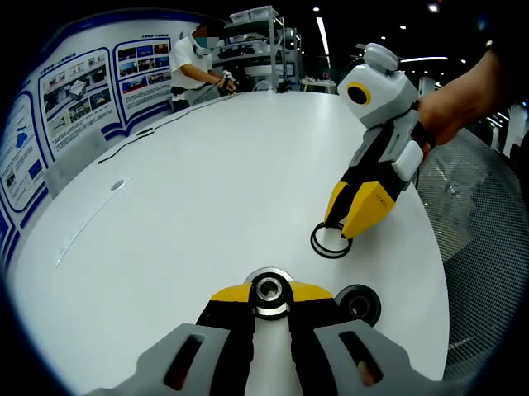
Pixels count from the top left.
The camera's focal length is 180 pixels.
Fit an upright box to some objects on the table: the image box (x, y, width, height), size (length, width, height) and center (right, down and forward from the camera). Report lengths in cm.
1. silver metal ring: [255, 277, 28, 25]; [1.8, 1.8, 2.2]; [0.4, 7.5, 12.4] cm

